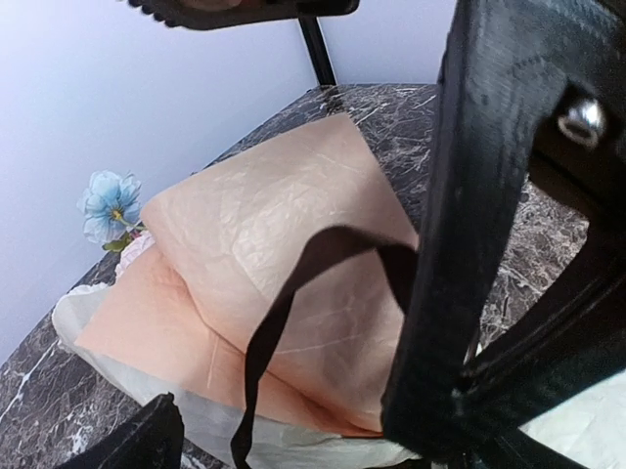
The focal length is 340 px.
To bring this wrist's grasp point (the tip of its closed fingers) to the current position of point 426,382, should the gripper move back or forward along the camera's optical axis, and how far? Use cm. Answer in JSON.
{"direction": "back", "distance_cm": 4.4}

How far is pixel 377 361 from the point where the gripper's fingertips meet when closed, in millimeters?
38

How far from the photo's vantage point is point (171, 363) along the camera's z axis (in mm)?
120

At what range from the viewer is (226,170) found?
13.0 cm

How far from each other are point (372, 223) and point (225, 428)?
0.112 metres

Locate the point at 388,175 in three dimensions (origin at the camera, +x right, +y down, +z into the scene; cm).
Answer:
(9.3, -6.7, 35.9)

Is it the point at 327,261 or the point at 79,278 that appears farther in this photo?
the point at 79,278

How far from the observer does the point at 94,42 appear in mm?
368

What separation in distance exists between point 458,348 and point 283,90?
711 millimetres

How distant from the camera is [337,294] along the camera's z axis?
0.122 meters

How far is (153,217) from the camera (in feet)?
0.437

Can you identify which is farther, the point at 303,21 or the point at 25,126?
the point at 303,21

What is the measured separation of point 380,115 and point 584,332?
1.606 ft

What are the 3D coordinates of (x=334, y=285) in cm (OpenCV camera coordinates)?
(1.1, 1.8, 12.3)

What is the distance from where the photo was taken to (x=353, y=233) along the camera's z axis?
12.7 cm

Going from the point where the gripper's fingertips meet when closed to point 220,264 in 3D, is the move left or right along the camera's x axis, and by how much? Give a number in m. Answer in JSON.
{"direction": "left", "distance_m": 0.035}

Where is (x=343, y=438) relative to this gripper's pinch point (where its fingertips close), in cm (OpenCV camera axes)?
(1.4, 3.3, 3.4)

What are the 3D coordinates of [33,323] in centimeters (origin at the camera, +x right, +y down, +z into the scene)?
(-41.3, 13.4, 38.4)

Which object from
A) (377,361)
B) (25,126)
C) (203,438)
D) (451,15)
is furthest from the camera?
(451,15)

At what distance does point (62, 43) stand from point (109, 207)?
310mm

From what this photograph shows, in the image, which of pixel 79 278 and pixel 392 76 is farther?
pixel 392 76

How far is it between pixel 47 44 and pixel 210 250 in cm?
45.9

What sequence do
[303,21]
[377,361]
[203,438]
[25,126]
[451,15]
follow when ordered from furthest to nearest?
[303,21]
[451,15]
[25,126]
[203,438]
[377,361]

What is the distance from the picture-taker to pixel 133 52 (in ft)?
1.375

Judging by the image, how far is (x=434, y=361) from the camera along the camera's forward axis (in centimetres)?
4.7

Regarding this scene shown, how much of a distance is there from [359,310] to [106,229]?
0.792 ft

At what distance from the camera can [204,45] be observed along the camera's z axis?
50.8cm
